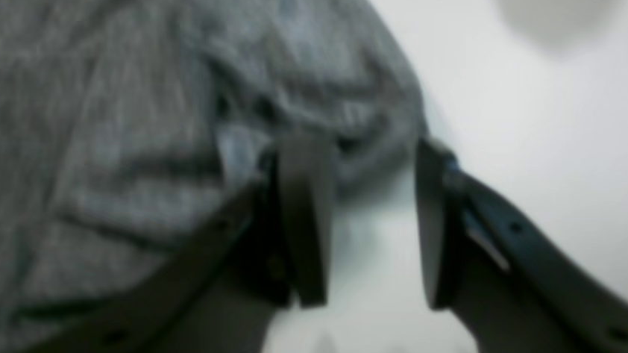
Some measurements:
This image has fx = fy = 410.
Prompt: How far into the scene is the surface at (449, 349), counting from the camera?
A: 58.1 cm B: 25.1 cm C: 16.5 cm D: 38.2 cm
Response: C

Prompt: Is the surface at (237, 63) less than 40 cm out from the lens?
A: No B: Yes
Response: B

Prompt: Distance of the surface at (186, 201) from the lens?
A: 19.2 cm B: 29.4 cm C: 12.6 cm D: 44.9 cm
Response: A

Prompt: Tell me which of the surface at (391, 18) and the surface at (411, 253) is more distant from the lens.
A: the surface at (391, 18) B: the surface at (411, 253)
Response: A

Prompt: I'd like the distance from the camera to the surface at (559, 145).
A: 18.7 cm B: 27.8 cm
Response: A

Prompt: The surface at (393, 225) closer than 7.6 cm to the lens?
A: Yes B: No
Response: B

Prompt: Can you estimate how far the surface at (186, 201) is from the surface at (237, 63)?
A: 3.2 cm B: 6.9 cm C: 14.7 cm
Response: B

